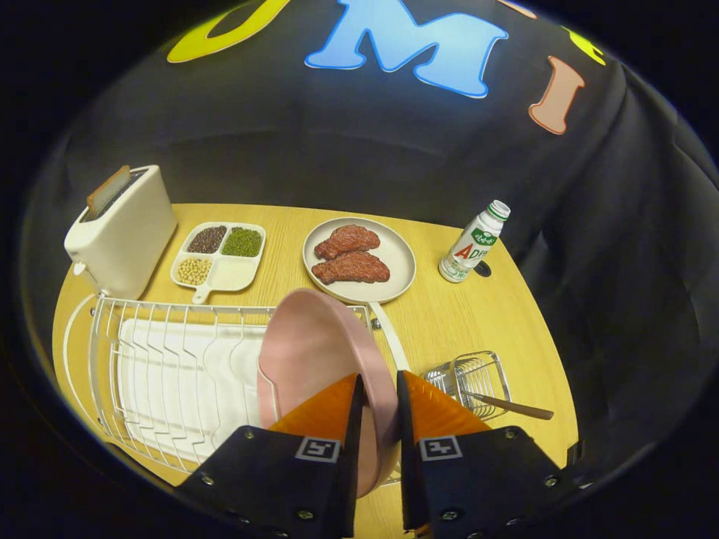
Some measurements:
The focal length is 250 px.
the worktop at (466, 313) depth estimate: 41.3 cm.
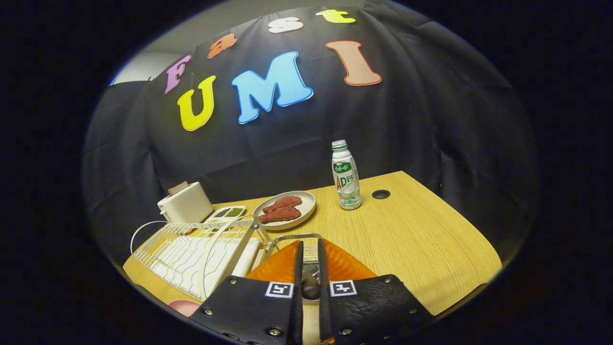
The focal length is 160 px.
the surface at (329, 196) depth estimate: 50.9 cm.
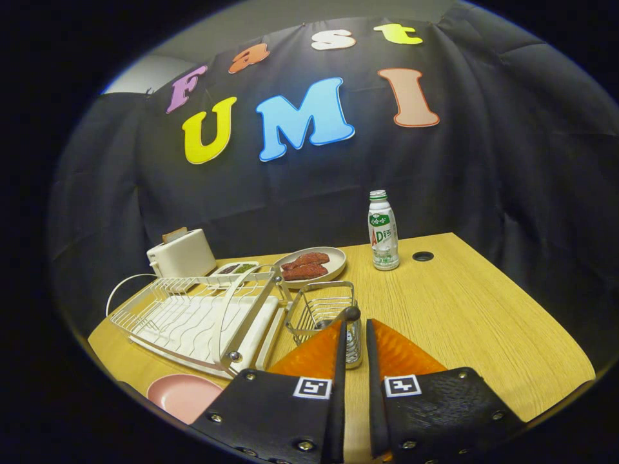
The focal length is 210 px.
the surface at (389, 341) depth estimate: 9.9 cm.
